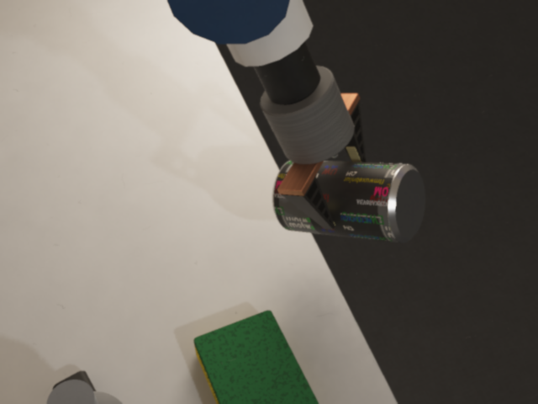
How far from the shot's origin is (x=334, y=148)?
58.6 cm

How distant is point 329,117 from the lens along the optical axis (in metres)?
0.57

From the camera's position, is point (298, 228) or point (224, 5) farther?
point (298, 228)

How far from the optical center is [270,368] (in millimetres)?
626

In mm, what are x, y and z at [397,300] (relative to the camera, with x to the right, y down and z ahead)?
(306, 235, 1780)

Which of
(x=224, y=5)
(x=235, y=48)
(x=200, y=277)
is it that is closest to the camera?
(x=224, y=5)

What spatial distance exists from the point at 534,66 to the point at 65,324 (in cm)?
201.0

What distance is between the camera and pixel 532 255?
1860mm

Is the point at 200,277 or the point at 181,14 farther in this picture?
the point at 200,277

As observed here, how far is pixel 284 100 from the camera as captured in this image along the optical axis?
56.4cm

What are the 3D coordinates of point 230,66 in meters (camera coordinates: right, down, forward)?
(-0.121, -0.430, 2.362)

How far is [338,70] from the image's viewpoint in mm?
2339

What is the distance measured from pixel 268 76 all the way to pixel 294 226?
0.17 meters

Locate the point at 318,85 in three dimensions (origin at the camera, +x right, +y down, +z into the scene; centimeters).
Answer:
(3.8, -8.9, 57.3)

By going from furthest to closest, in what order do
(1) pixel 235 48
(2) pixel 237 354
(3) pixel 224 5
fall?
1. (2) pixel 237 354
2. (1) pixel 235 48
3. (3) pixel 224 5

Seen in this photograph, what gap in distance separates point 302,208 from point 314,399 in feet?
0.51

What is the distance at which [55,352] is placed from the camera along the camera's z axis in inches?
26.34

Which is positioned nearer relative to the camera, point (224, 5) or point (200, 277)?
point (224, 5)

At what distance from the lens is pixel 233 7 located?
1.600ft

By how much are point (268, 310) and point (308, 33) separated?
254 mm

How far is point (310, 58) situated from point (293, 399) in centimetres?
27.2

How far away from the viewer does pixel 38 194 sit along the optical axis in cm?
79.2

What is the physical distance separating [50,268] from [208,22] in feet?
1.12
